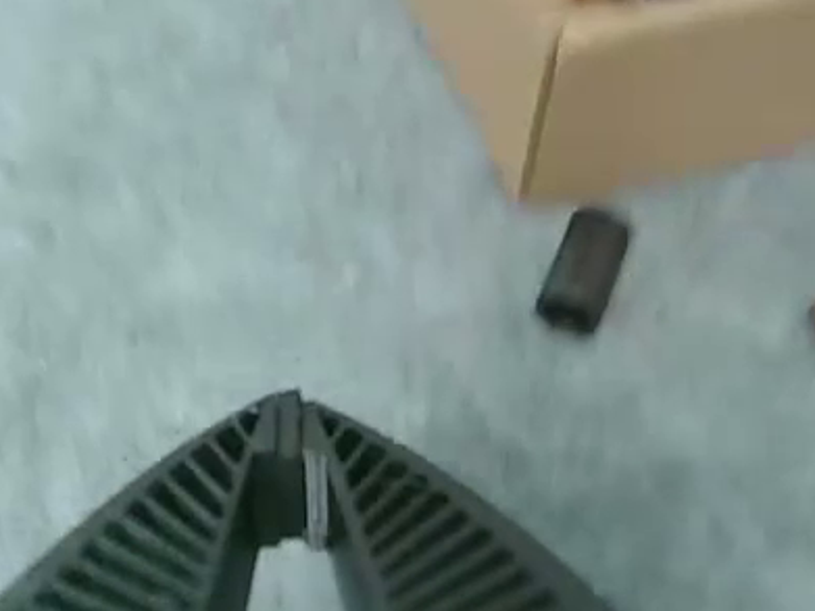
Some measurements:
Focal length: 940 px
Operator: Tell me how long the loose sleeve at (584, 265) is, end to end. Measure in cm.
Robot: 3.7cm
Operator: Before I do anything, I need to know how wide the loose sleeve at (584, 265) is. Measure in cm.
Robot: 1.8cm
Operator: What distance is the box at (736, 76) from the camera at? Measure in cm.
Robot: 26.2cm
